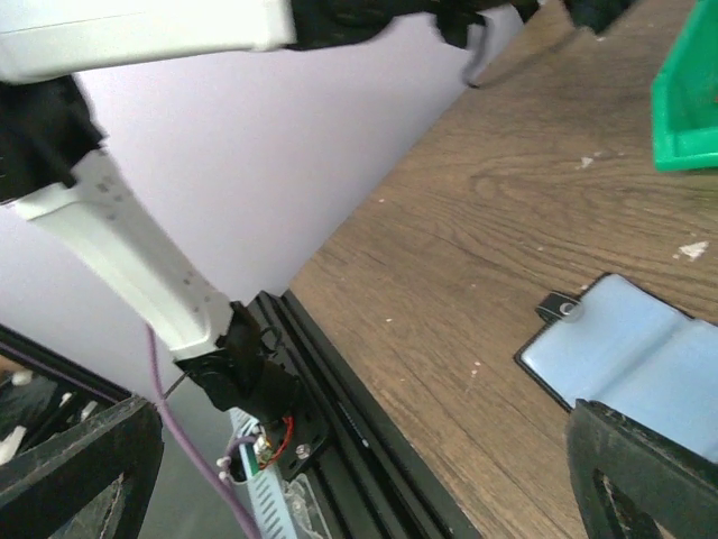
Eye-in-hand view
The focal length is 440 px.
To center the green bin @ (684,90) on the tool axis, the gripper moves 258 mm to the right and 54 mm up.
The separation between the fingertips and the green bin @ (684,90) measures 406 mm.
